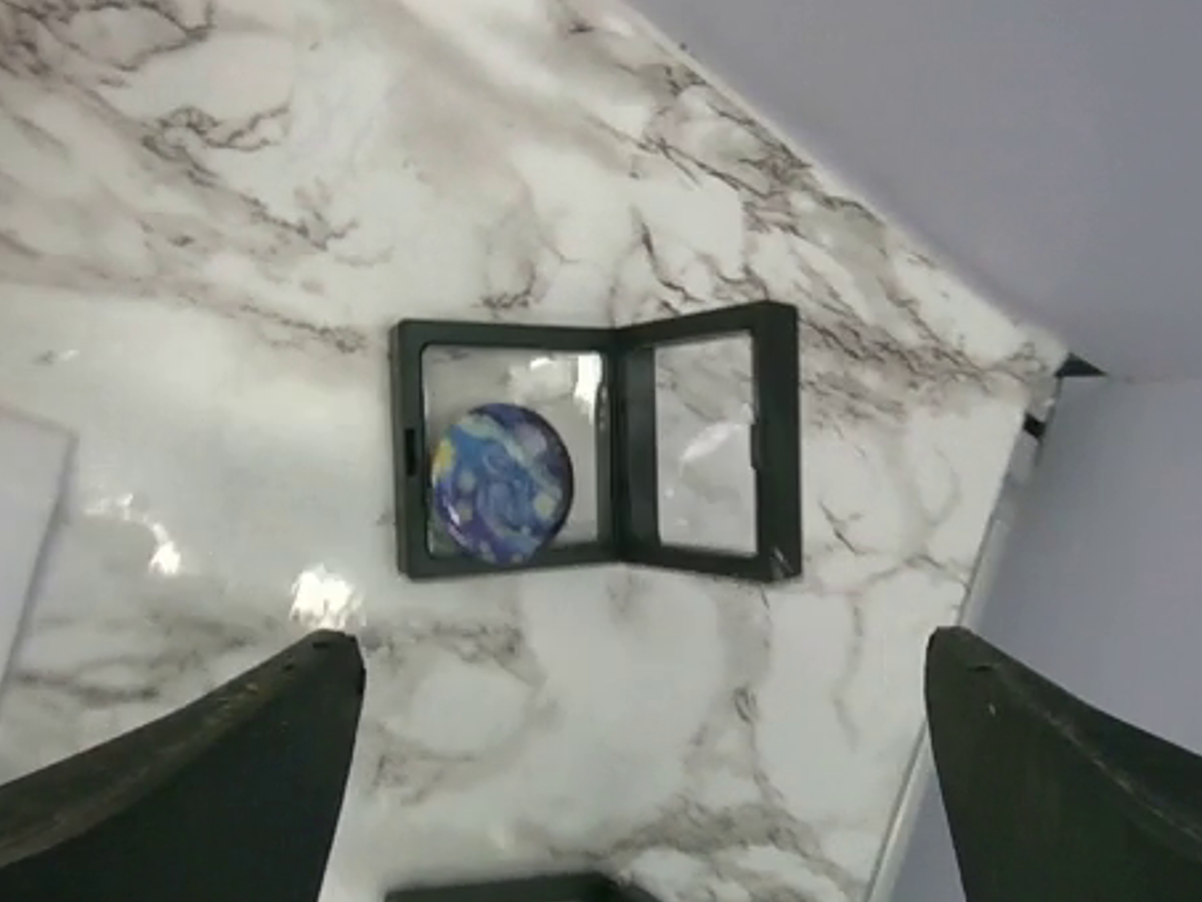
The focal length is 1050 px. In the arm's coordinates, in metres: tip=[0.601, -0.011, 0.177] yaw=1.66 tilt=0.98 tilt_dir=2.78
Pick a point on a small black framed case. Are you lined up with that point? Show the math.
Small black framed case: at (669, 415)
Where the gripper would land if it went straight down: (348, 582)
Gap right in the image: about 0.101 m
Gap up in the image: about 0.047 m
Image right, in the arm's axes = (cos(yaw), sin(yaw)) = (cos(1.66), sin(1.66)) = (-0.089, 0.996)
Image up, in the arm's axes = (-sin(yaw), cos(yaw)) = (-0.996, -0.089)
Move = gap right * image right + gap up * image up = 0.101 * (-0.089, 0.996) + 0.047 * (-0.996, -0.089) = (-0.056, 0.096) m
Goal = tip + move = (0.601, -0.011) + (-0.056, 0.096) = (0.545, 0.085) m
Distance to move = sqrt((-0.056)^2 + 0.096^2) = 0.111 m
Lined up (within 0.02 m)? 0.111 >= 0.02, so no
